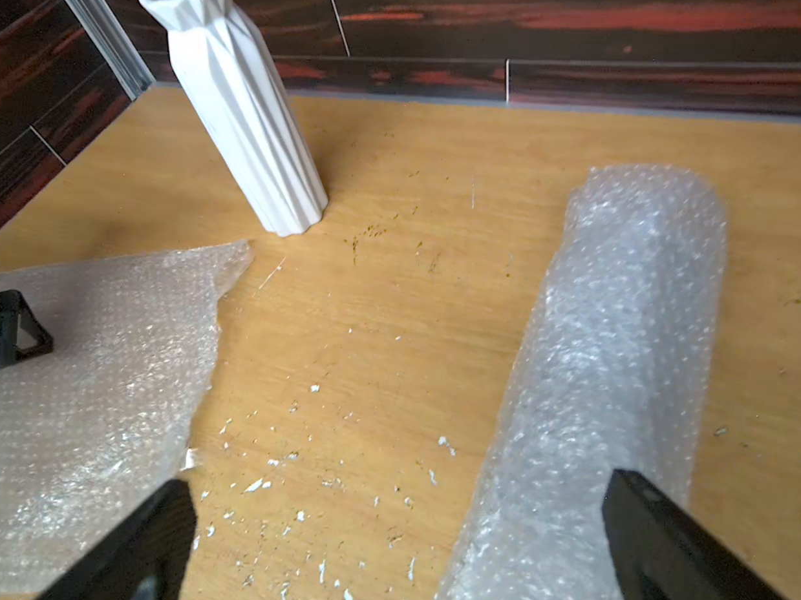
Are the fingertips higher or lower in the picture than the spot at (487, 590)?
The fingertips are higher in the picture.
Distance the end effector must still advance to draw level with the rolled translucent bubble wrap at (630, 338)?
The fingertips would draw level with the rolled translucent bubble wrap at (630, 338) after a forward move of 5.4 inches.
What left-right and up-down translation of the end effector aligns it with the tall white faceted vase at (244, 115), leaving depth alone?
Relative to where the gripper currently aims, the tall white faceted vase at (244, 115) lies 5.1 inches left and 0.7 inches up.
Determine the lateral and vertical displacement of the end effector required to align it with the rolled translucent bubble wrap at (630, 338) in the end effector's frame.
The in-plane displacement from the gripper axis to the rolled translucent bubble wrap at (630, 338) amounts to 5.3 inches right and 2.4 inches down.
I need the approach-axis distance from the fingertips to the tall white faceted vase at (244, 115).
The fingertips would draw level with the tall white faceted vase at (244, 115) after a forward move of 12.9 inches.
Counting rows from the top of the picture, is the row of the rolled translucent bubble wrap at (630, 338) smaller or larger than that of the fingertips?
The row number is smaller for the rolled translucent bubble wrap at (630, 338).
